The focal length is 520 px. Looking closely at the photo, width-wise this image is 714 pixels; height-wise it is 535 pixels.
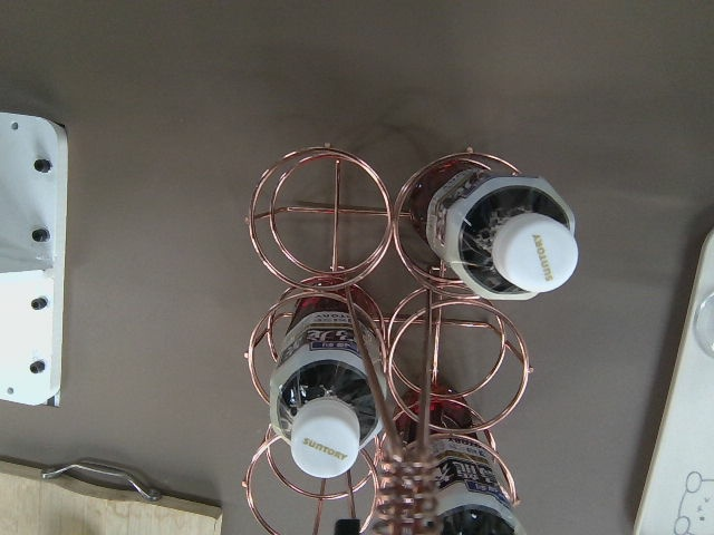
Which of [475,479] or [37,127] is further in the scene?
[37,127]

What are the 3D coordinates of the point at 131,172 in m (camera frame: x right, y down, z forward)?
(-0.192, -0.084, 0.440)

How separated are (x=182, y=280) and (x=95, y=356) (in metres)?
0.113

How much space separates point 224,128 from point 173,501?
0.342m

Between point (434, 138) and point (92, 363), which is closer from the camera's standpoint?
point (434, 138)

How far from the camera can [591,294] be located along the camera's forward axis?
0.416 m

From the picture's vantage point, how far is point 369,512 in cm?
46.6

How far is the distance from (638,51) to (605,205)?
0.376 feet

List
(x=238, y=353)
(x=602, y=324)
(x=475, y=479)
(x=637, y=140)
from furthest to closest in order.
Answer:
1. (x=238, y=353)
2. (x=602, y=324)
3. (x=637, y=140)
4. (x=475, y=479)

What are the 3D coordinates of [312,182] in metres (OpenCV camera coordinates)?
(-0.036, -0.072, 0.425)

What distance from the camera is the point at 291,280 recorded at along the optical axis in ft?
1.361

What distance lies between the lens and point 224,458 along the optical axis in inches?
18.76

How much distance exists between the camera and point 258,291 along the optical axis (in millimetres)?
446

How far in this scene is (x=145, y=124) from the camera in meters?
0.432

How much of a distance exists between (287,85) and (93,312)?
26.5 centimetres

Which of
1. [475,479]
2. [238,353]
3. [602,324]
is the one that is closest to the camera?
[475,479]

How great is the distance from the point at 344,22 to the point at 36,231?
1.013 feet

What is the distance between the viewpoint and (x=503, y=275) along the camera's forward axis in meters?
0.214

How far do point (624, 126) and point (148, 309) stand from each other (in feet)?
1.371

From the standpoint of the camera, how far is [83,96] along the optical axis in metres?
0.434

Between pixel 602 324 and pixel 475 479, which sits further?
pixel 602 324

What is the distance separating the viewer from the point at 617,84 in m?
0.388

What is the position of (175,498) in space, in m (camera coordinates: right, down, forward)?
(-0.170, 0.214, 0.486)
